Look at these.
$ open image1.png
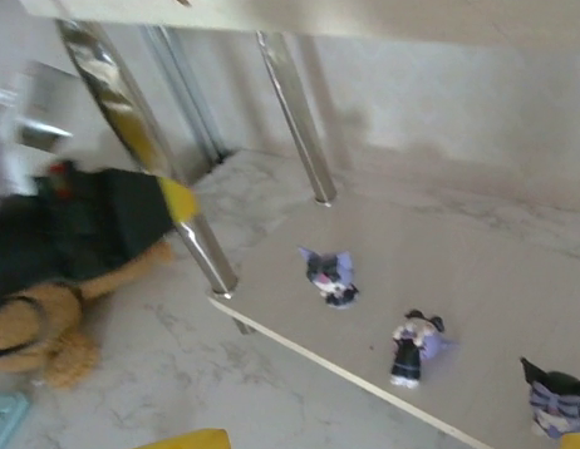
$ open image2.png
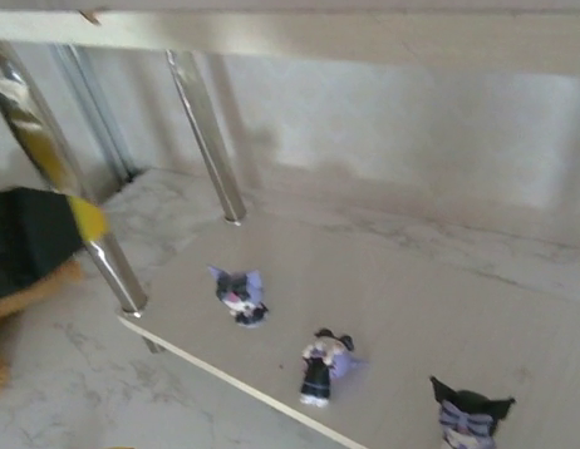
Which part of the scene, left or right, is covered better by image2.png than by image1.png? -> right
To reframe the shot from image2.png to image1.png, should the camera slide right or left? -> left
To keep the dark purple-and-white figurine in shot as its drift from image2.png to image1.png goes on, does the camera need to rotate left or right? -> right
